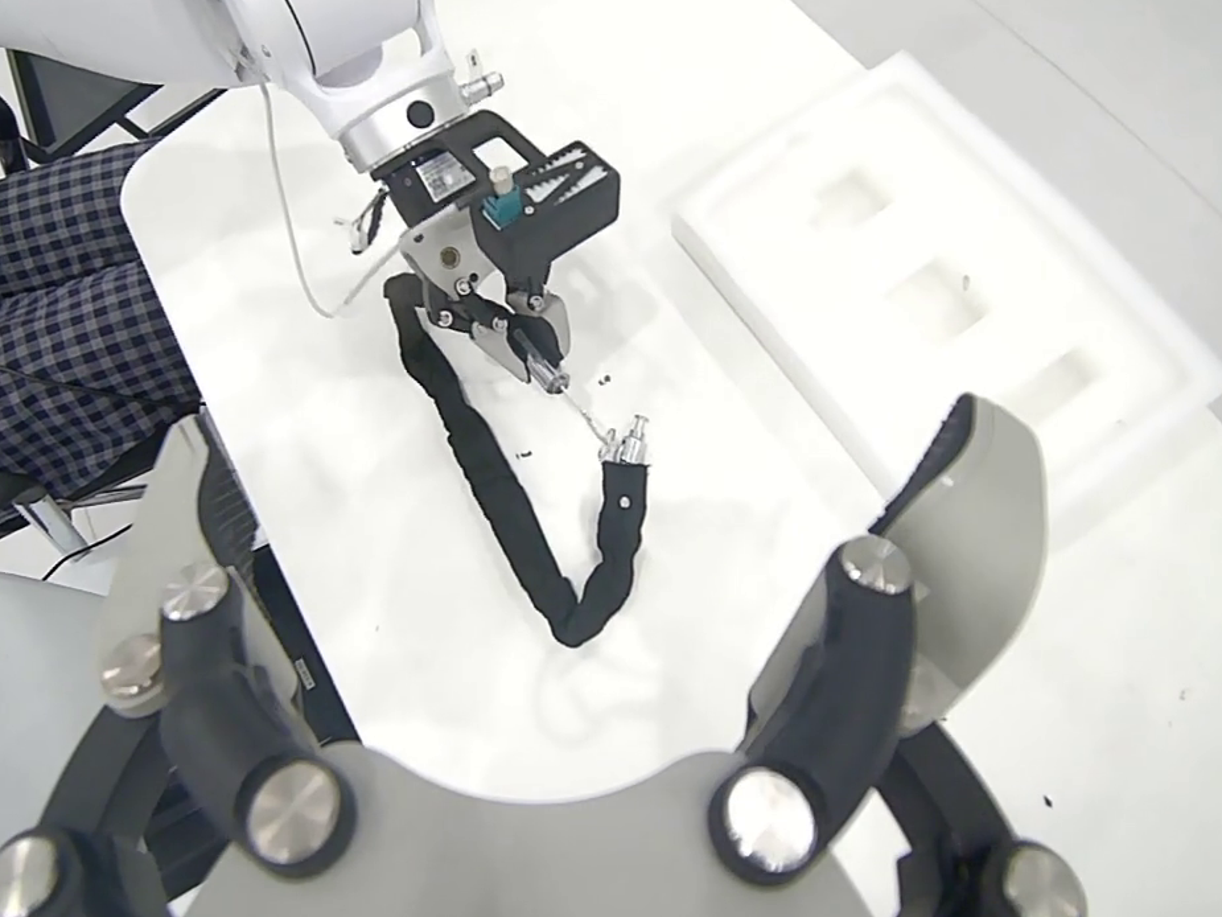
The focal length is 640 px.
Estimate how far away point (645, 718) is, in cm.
41.7
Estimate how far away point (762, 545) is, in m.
0.429
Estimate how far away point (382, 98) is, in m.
0.328
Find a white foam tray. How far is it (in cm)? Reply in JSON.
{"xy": [889, 249], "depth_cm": 43.2}
